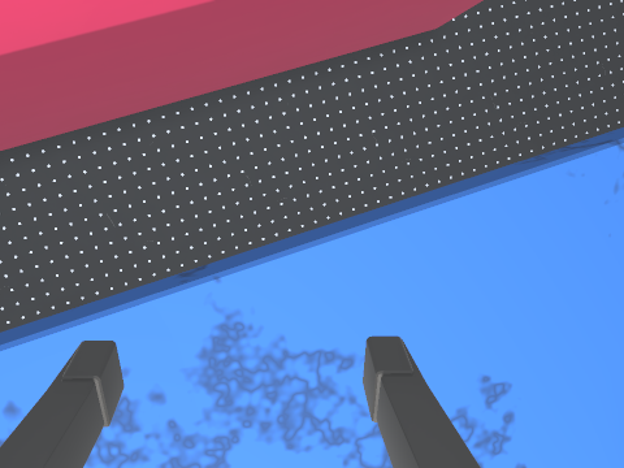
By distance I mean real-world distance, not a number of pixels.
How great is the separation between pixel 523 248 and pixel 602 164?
0.180ft

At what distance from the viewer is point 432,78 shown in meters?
1.02

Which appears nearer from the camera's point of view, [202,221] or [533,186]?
[533,186]

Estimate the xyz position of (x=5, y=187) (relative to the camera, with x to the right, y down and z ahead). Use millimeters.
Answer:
(-560, -84, 850)

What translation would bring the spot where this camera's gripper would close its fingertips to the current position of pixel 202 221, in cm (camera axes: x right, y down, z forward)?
(-19.7, -6.2, 80.1)

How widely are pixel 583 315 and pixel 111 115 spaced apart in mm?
799

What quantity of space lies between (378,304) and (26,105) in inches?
22.14

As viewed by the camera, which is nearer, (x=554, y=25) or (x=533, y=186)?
(x=533, y=186)

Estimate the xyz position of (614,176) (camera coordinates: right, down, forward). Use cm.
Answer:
(14.2, -2.7, 23.7)

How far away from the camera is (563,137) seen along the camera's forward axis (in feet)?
3.63

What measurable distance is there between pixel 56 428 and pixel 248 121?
2.876 ft

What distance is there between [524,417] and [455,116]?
2.920 ft

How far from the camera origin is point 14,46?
1.238 feet

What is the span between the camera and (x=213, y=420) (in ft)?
0.67

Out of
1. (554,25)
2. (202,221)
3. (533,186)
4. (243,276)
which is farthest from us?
(554,25)

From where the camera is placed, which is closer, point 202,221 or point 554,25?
point 202,221

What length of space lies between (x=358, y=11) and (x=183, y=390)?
0.57m

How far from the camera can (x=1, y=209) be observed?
852 millimetres

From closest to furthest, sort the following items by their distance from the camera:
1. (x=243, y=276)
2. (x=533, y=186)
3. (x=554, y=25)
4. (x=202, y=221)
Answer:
1. (x=243, y=276)
2. (x=533, y=186)
3. (x=202, y=221)
4. (x=554, y=25)

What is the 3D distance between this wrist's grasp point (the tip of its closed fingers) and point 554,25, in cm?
117.7

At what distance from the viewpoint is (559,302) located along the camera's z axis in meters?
0.24

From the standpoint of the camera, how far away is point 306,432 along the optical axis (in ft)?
0.71

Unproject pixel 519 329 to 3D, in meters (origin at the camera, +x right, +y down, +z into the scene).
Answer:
(0.098, 0.045, 0.235)

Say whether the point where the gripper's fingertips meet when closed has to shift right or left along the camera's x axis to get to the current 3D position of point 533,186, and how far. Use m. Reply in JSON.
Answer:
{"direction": "right", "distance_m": 0.121}

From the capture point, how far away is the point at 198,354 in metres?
0.20

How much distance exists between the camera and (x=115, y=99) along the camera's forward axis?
27.83 inches
